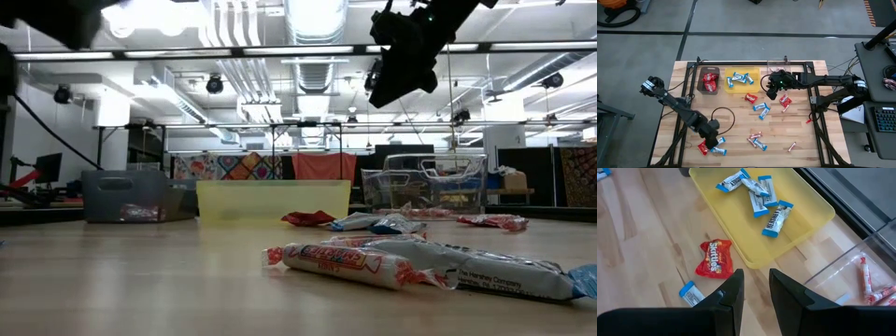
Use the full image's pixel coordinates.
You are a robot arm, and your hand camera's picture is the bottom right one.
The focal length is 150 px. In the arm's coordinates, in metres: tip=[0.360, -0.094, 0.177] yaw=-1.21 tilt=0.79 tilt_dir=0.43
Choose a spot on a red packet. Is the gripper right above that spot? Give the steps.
Red packet: pixel (713, 259)
Going straight down, the gripper lands at: (758, 303)
Error right in the picture ≈ -0.083 m
Error up in the picture ≈ 0.078 m
Picture right, in the arm's axes = (cos(yaw), sin(yaw)) = (cos(-1.21), sin(-1.21)) = (0.353, -0.936)
Picture up, in the arm's axes = (-sin(yaw), cos(yaw)) = (0.936, 0.353)
Move = error right × picture right + error up × picture up = -0.083 × (0.353, -0.936) + 0.078 × (0.936, 0.353) = (0.044, 0.105) m
Goal = tip + move = (0.360, -0.094) + (0.044, 0.105) = (0.404, 0.011) m
Distance to move = √(0.044² + 0.105²) = 0.114 m
Lined up (within 0.02 m)? 0.114 ≥ 0.02, so no
